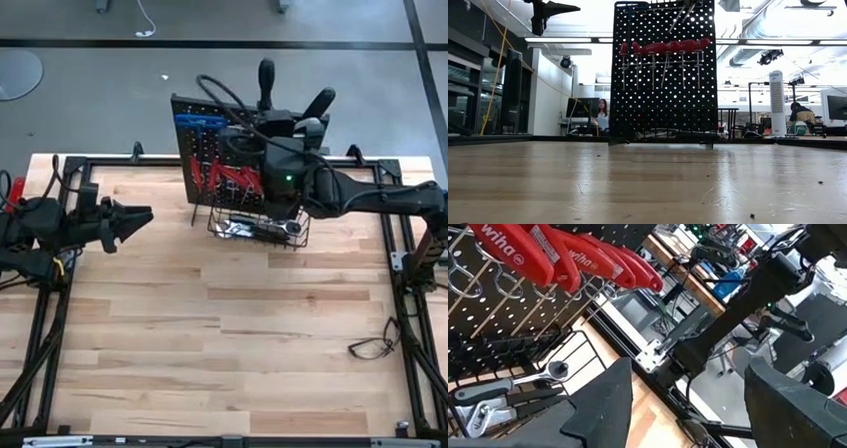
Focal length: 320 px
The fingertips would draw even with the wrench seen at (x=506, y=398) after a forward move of 25.9 cm.
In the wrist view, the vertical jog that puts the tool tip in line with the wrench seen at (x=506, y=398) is 18.5 cm down.
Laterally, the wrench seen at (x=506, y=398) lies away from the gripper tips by 21.4 cm to the left.
